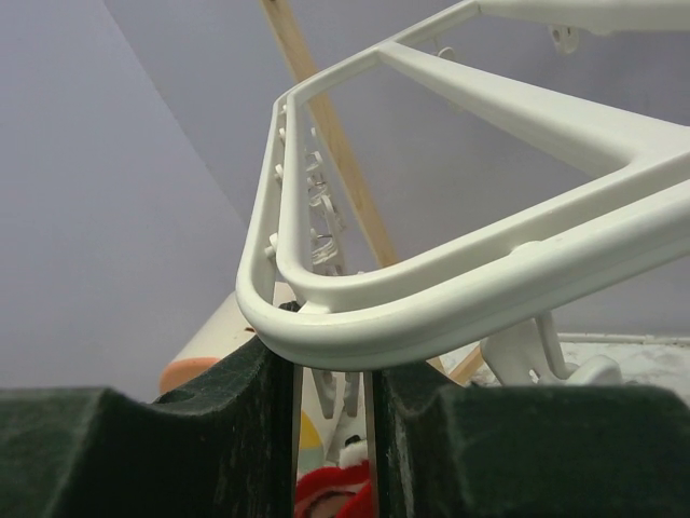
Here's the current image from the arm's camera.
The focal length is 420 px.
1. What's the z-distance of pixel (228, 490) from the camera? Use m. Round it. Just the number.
0.06
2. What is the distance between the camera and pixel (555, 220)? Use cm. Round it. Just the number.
8
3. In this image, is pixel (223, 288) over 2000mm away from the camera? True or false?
False
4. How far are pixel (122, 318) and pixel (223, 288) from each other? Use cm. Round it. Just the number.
19
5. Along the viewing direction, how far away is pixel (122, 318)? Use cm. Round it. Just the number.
63
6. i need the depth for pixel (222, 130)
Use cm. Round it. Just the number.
71
